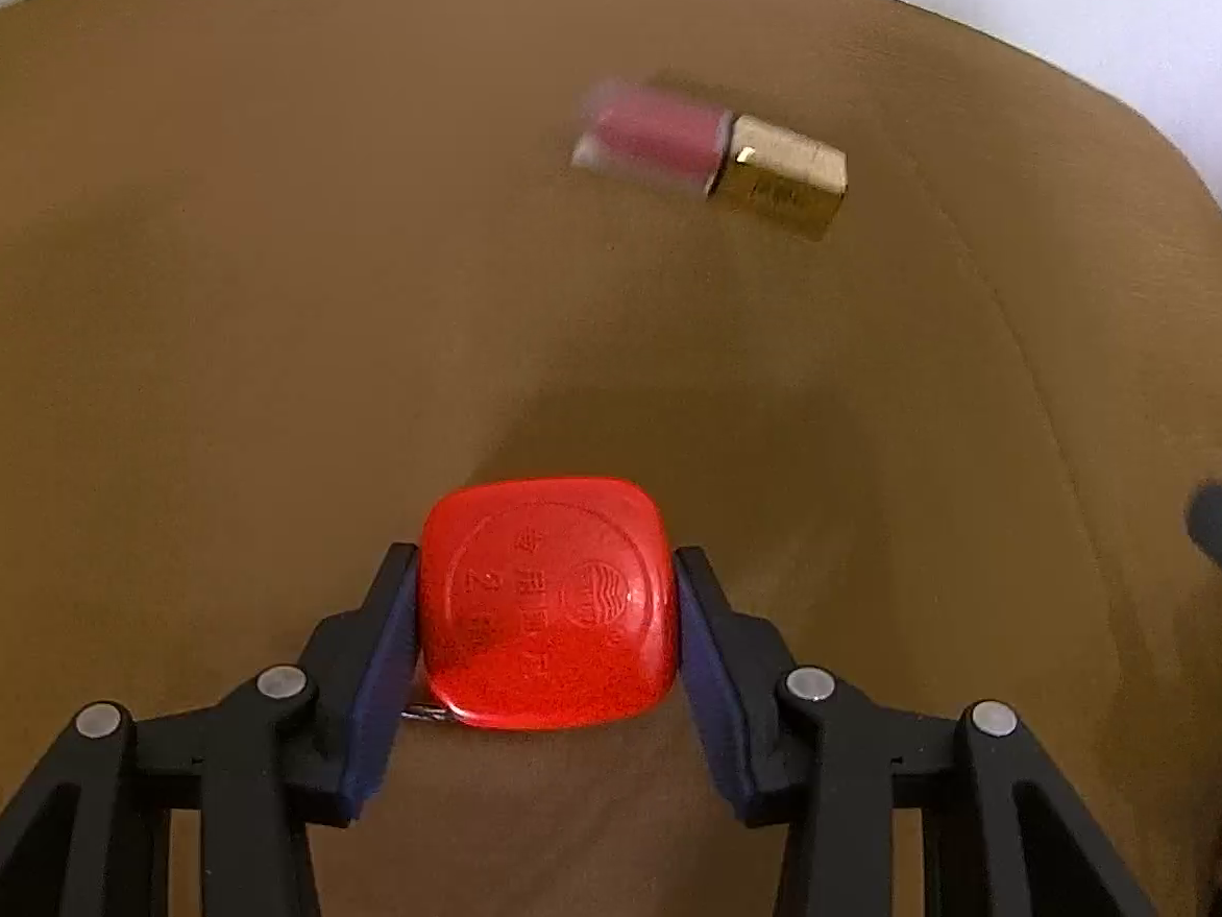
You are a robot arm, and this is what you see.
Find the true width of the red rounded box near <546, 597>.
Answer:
Somewhere near 43 mm.
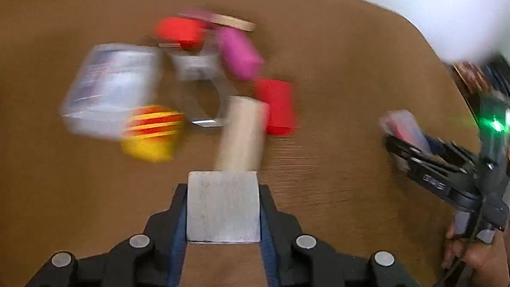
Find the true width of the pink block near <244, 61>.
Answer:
Somewhere near 36 mm.
